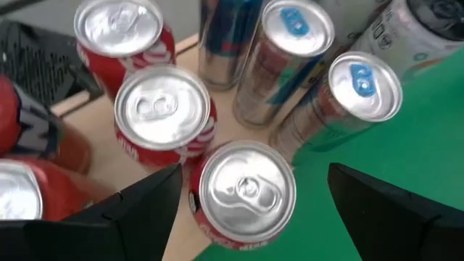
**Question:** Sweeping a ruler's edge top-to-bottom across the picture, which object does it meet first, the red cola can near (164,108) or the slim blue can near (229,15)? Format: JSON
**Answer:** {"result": "the slim blue can"}

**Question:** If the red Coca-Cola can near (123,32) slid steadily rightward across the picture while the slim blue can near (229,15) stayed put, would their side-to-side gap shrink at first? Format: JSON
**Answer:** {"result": "yes"}

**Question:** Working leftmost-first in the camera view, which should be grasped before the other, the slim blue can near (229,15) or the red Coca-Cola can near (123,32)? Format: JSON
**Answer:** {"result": "the red Coca-Cola can"}

